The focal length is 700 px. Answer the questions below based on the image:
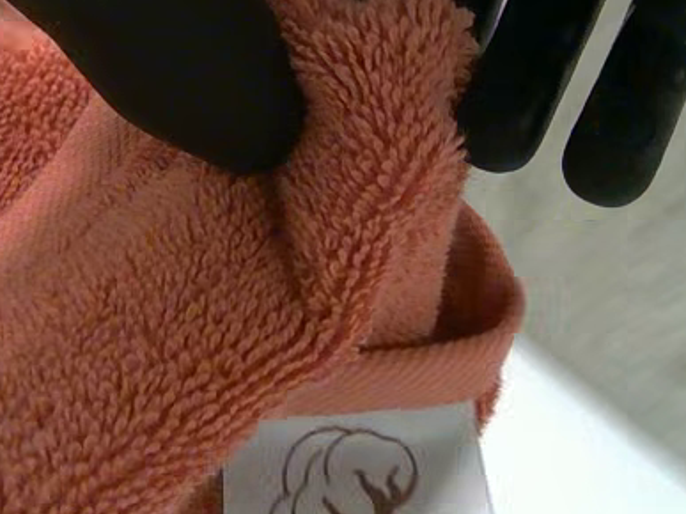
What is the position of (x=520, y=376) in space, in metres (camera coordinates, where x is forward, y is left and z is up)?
(0.526, -0.133, -0.089)

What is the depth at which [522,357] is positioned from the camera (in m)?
0.560

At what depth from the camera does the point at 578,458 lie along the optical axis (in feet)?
1.516

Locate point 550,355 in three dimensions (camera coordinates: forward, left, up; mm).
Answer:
(581, -173, -81)

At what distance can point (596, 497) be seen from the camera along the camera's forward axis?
43.5 centimetres

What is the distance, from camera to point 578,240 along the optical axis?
1.834 feet

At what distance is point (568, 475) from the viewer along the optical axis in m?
0.436

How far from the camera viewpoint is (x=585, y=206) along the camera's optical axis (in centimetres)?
55.3

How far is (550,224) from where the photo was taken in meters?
0.569

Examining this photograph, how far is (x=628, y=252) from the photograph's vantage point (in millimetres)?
541

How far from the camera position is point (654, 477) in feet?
1.629
